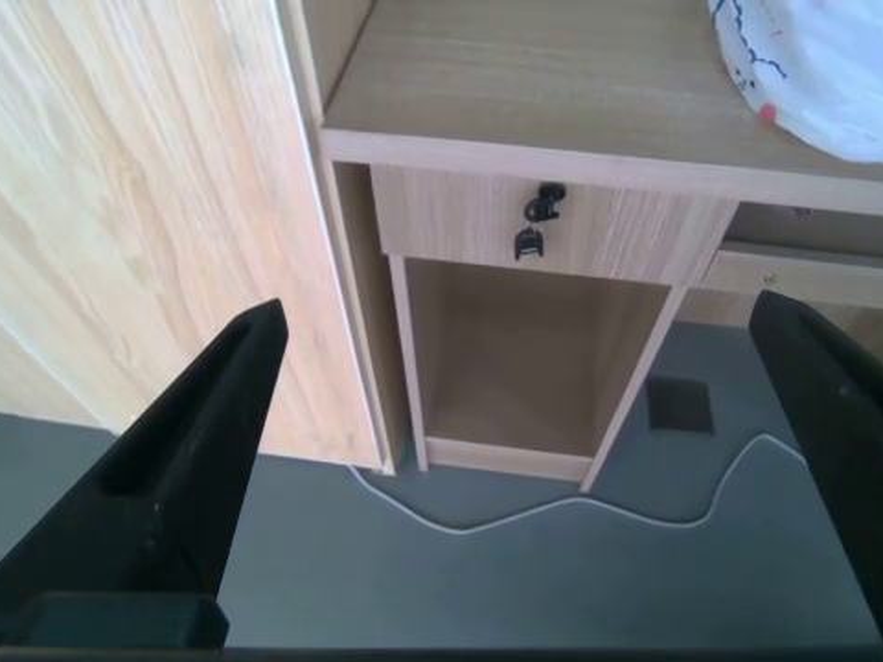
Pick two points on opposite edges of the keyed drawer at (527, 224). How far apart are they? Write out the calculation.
True span ≈ 27.5 cm
Endpoints: (377, 209), (718, 243)
Span in the image = √((718 - 377)² + (243 - 209)²) = 343 px
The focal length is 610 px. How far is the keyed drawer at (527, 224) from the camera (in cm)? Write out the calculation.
Depth = focal length × true span / span in the image = 610 × 27.5 / 343 = 48.9 cm
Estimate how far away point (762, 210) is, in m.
0.47
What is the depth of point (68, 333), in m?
0.69
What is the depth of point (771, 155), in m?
0.41
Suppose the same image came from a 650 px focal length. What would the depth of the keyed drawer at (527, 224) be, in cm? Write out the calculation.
Depth = focal length × true span / span in the image = 650 × 27.5 / 343 = 52.1 cm
